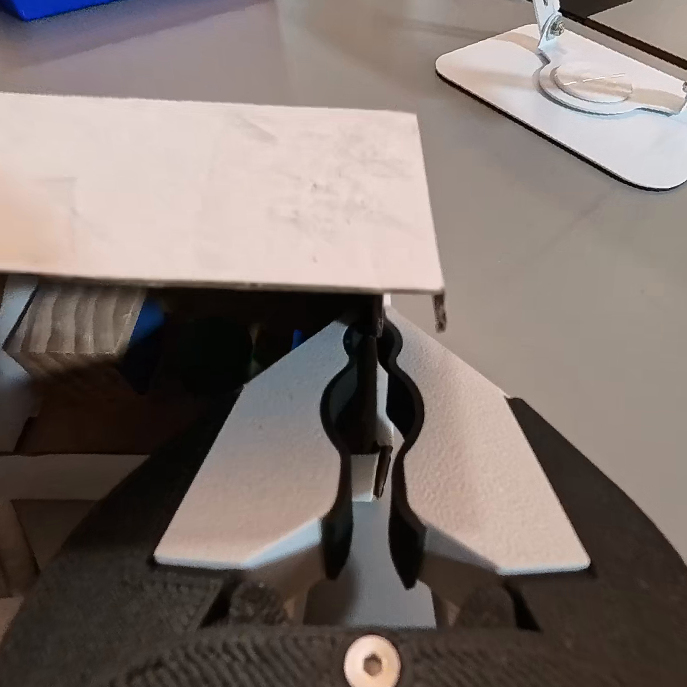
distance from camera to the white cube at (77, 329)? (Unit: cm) 14.4
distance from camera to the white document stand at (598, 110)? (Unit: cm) 34.4
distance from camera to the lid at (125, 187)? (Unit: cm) 6.9
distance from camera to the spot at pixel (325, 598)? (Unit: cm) 16.2
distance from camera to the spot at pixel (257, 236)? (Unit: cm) 6.5
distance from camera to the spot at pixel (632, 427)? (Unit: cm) 19.7
